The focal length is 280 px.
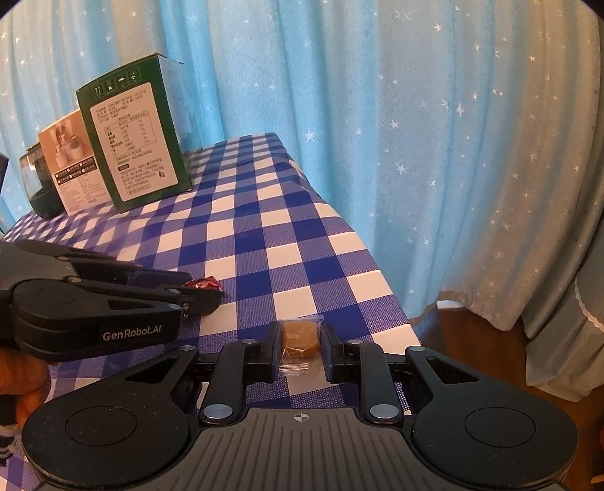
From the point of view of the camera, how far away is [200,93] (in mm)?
592

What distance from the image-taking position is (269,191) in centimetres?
32.7

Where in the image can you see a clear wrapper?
(299, 337)

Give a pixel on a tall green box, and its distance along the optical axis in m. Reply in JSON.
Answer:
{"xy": [135, 134], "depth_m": 0.309}

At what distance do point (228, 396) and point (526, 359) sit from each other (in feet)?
4.073

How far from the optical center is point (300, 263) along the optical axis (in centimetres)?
23.3

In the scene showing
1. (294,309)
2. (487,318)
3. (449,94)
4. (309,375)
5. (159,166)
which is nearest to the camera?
(309,375)

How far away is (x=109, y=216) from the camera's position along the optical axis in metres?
0.355

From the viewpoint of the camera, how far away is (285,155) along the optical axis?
0.443 meters

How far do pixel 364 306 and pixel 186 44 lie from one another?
0.708 m

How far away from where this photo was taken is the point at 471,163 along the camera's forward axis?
63.3 centimetres

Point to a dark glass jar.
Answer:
(36, 185)

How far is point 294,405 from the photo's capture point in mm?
139

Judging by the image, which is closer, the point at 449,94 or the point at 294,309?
the point at 294,309

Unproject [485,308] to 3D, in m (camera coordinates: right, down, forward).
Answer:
(0.738, 0.242, 0.947)

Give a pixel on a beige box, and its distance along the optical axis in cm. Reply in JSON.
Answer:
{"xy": [72, 163], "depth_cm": 36.6}

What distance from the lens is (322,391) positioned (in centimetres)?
14.3

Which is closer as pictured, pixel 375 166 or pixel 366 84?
pixel 366 84

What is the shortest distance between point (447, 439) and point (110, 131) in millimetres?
427

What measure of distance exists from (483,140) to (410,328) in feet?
2.246

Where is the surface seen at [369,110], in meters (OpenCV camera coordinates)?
(0.154, -0.308, 0.584)
